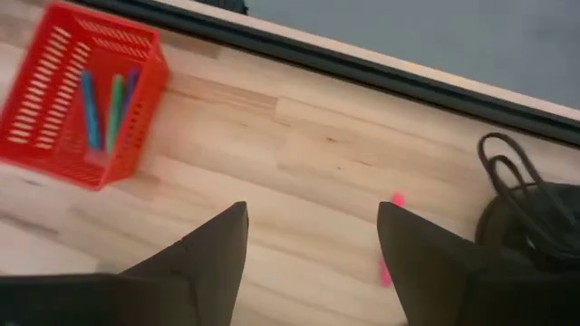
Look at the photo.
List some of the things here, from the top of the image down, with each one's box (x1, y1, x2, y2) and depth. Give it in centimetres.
1. red plastic basket: [0, 2, 169, 190]; 28.6 cm
2. blue marker: [121, 68, 139, 119]; 31.1 cm
3. blue marker: [81, 71, 102, 150]; 30.1 cm
4. green marker: [106, 74, 123, 154]; 30.5 cm

